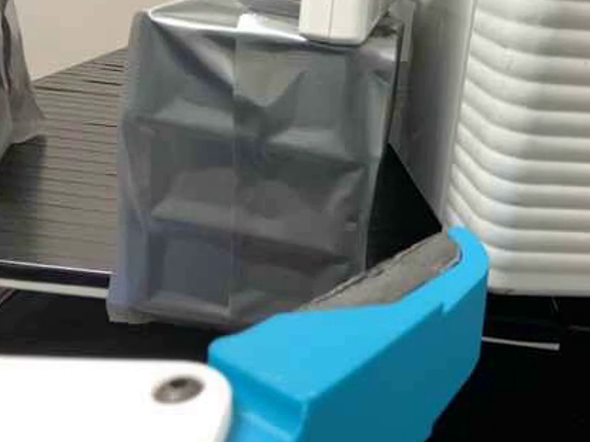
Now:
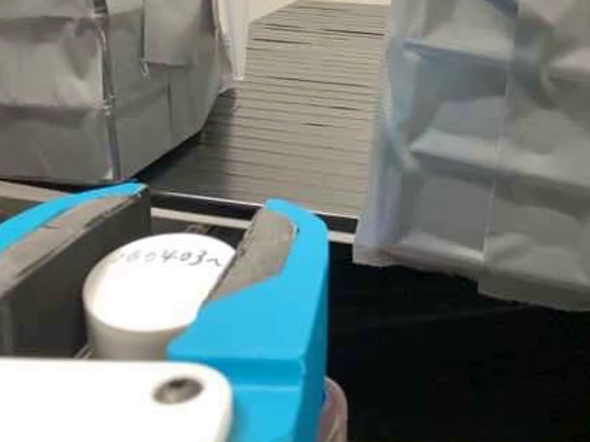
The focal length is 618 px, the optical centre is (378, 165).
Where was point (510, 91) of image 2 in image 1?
[237, 163]
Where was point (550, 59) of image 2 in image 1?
[266, 136]
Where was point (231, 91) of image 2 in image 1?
[39, 139]
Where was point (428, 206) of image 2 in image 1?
[174, 266]
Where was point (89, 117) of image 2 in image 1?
out of view
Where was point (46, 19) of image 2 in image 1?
out of view
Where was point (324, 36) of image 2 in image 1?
hidden
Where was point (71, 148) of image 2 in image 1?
out of view
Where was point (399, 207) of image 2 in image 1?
[147, 268]
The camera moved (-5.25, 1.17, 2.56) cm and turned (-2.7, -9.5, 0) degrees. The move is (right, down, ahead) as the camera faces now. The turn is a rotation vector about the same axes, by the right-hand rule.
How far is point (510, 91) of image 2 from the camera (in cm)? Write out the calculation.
Same point in image 1: (237, 163)
Lens distortion: small
Without the rotation = (237, 163) rotated by (2.7, 9.5, 0) degrees = (342, 134)
Parallax in x = 342 - 510 = -168 px
Pixels from centre = 342 - 378 = -36 px
Depth = (focal length * move right - pixels from centre * move ahead) / parallax = (618 * (-5.25) - (-36) * 2.56) / (-168) = (-3244.5 - (-92.16)) / (-168) = -3152.34 / (-168) = 18.8 cm
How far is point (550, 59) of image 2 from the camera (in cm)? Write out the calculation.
Same point in image 1: (266, 136)
Lens distortion: small
Without the rotation = (266, 136) rotated by (2.7, 9.5, 0) degrees = (369, 107)
Parallax in x = 369 - 550 = -181 px
Pixels from centre = 369 - 378 = -9 px
Depth = (focal length * move right - pixels from centre * move ahead) / parallax = (618 * (-5.25) - (-9) * 2.56) / (-181) = (-3244.5 - (-23.04)) / (-181) = -3221.46 / (-181) = 17.8 cm
